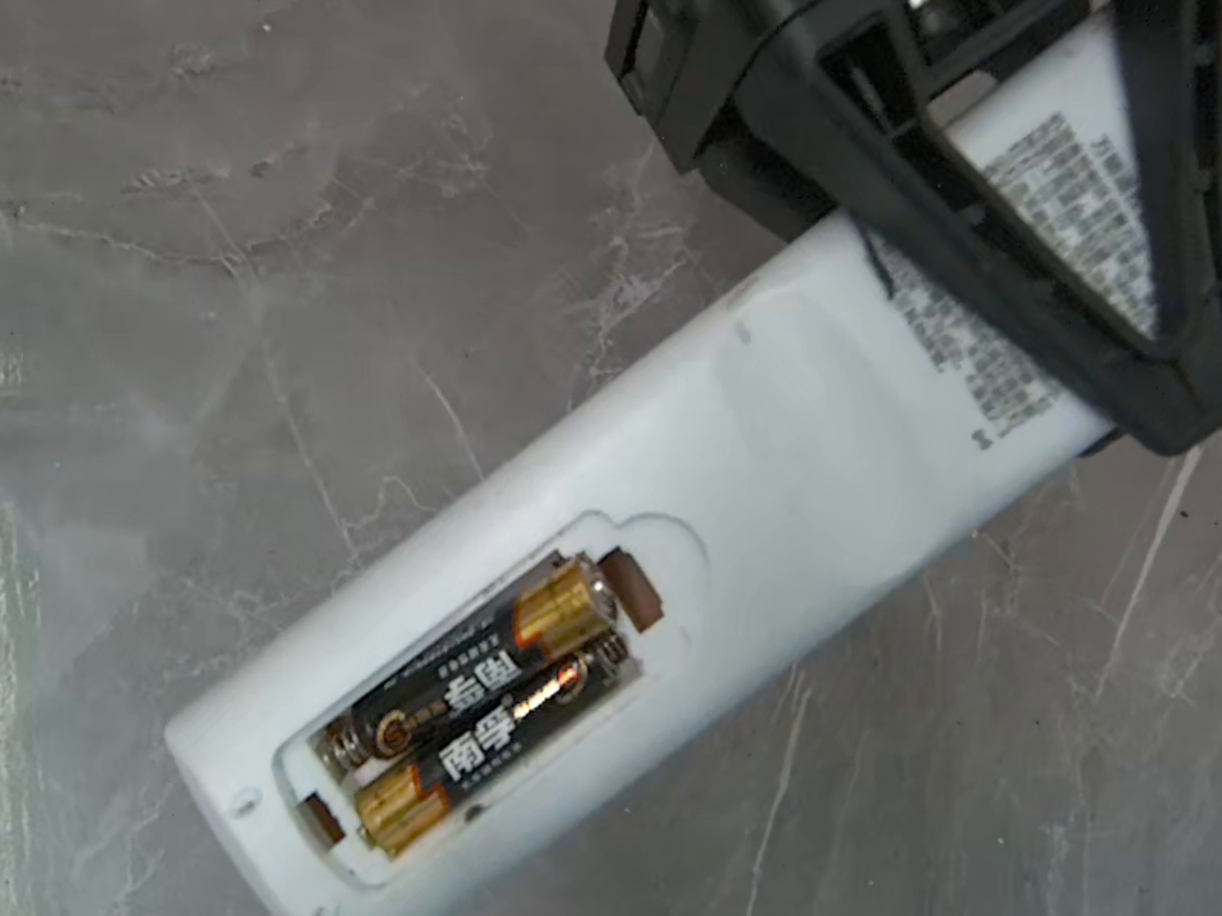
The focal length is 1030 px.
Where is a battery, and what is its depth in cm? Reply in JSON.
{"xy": [412, 797], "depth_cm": 15.1}
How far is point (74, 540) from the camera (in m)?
0.295
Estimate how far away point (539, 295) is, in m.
0.359
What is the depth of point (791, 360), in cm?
14.9
